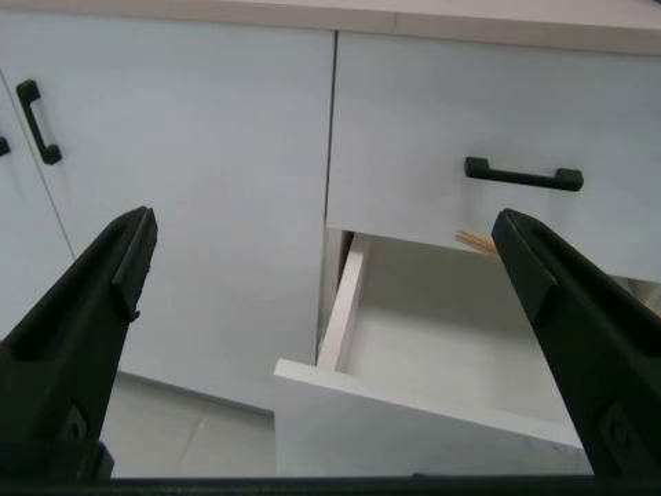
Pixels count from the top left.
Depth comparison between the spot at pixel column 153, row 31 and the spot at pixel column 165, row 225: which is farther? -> the spot at pixel column 165, row 225
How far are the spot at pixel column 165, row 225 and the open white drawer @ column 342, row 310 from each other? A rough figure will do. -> roughly 264 mm
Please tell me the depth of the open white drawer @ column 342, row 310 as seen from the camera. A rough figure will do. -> roughly 489 mm
